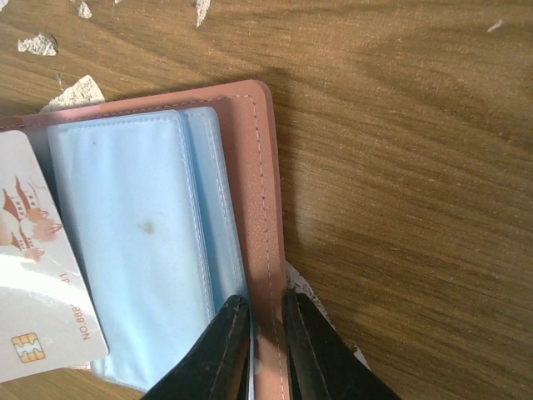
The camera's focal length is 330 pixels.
Report the horizontal and vertical correction that brings the gripper in line with the card holder at x=125, y=171.
a) left by 4.3 centimeters, then up by 3.7 centimeters
b) left by 4.3 centimeters, then down by 3.7 centimeters
c) right by 4.3 centimeters, then up by 3.7 centimeters
d) right by 4.3 centimeters, then down by 3.7 centimeters
Answer: a
Find the gripper-frame vertical offset from the pointing axis to the white credit card at x=51, y=331.
a) down by 2.4 centimeters
b) up by 2.4 centimeters
Answer: a
How far forward of the tool tip is the white credit card at x=51, y=331, along the tool axis?
a) 1.4 centimeters
b) 4.5 centimeters
c) 2.5 centimeters
d) 7.9 centimeters
Answer: a
Give me the side offset to the white credit card at x=51, y=331, measured from the fingertips.
a) right by 8.0 centimeters
b) left by 8.0 centimeters
Answer: b
